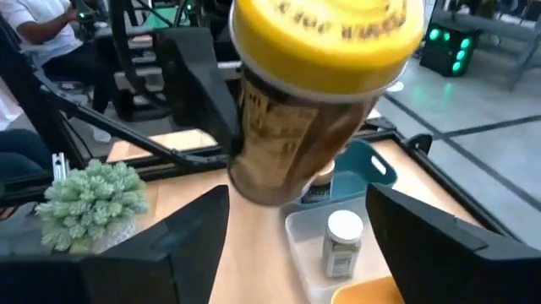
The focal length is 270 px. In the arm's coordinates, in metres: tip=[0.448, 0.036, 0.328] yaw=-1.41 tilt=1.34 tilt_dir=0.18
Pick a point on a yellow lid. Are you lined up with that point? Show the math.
Yellow lid: at (325, 38)
Going straight down, the gripper lands at: (295, 199)
Error right in the picture ≈ 0.006 m
Error up in the picture ≈ -0.018 m (measured parallel to the ground, though from here the point appears above the landing spot)
Picture right, in the arm's axes = (cos(yaw), sin(yaw)) = (cos(-1.41), sin(-1.41)) = (0.160, -0.987)
Picture up, in the arm's axes = (-sin(yaw), cos(yaw)) = (0.987, 0.160)
Move = error right × picture right + error up × picture up = 0.006 × (0.160, -0.987) + (-0.018) × (0.987, 0.160) = (-0.017, -0.009) m
Goal = tip + move = (0.448, 0.036) + (-0.017, -0.009) = (0.431, 0.027) m
Distance to move = √((-0.017)² + (-0.009)²) = 0.019 m
Lined up (within 0.02 m)? 0.019 < 0.02, so yes
